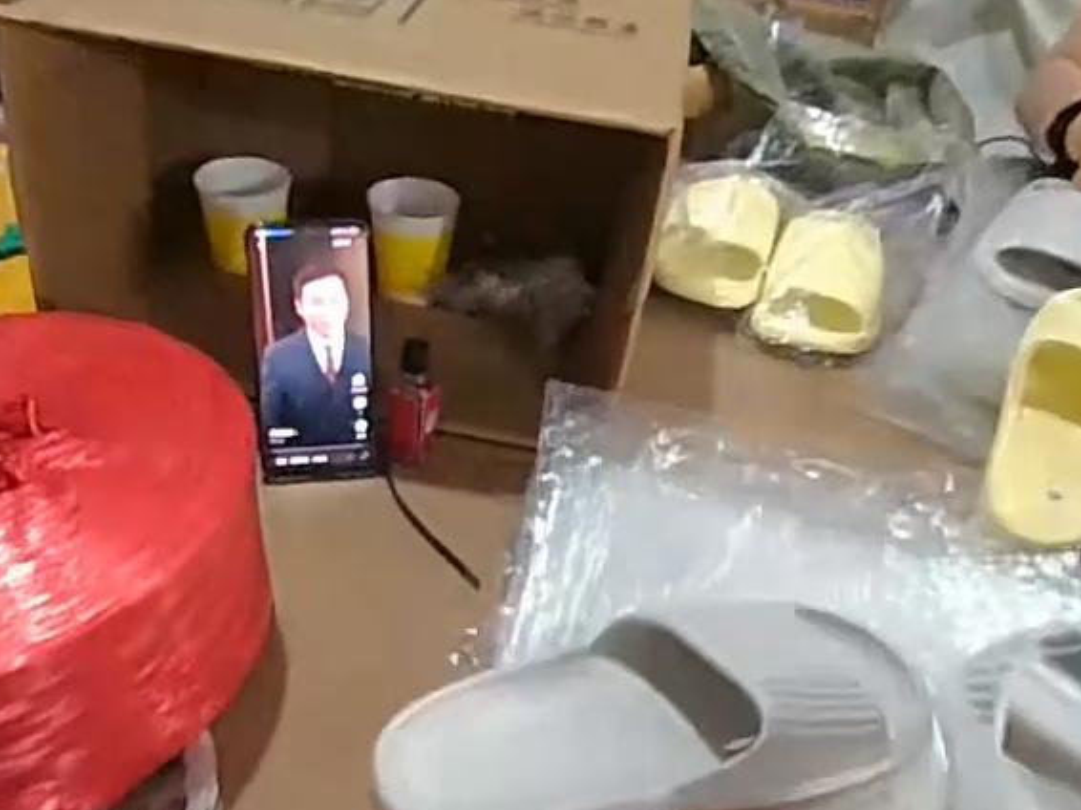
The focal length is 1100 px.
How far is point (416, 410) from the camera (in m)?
0.700
